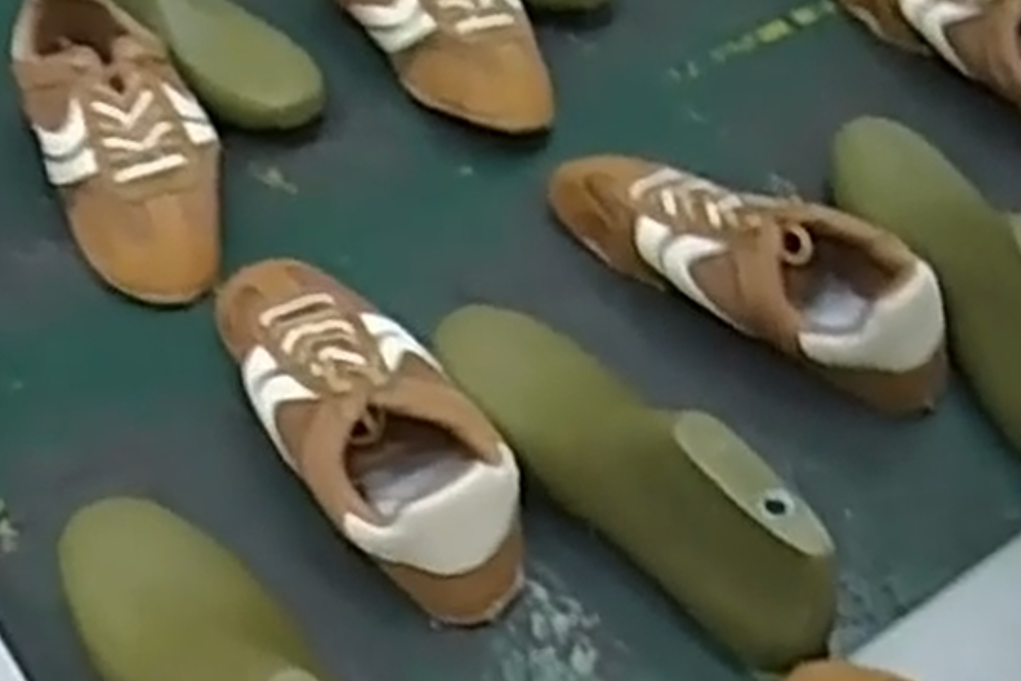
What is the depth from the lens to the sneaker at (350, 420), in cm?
79.3
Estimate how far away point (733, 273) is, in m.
0.830
